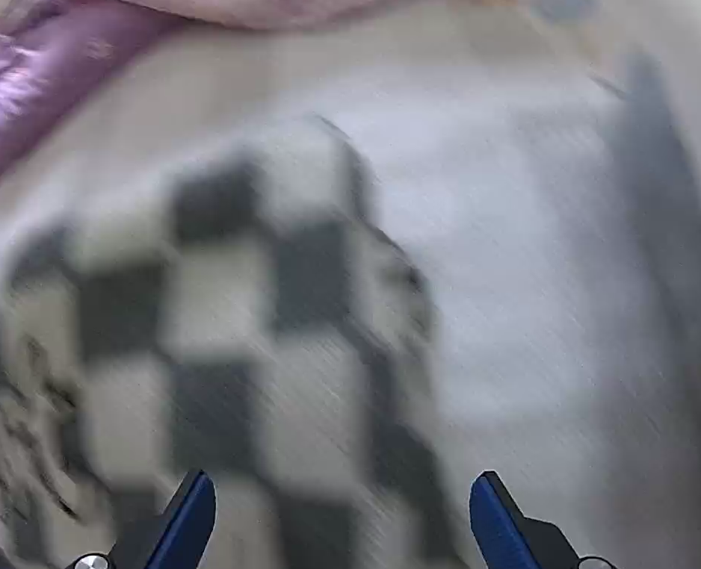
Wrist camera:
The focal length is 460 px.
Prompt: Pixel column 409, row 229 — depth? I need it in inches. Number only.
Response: 12.4

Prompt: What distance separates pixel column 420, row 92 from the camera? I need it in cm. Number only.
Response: 37.0

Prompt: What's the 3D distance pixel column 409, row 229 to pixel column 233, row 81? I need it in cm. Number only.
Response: 31.4

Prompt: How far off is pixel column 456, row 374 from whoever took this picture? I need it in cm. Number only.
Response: 26.2

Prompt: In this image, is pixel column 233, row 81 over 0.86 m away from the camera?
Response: No.

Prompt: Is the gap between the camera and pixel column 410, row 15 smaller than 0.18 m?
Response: No.

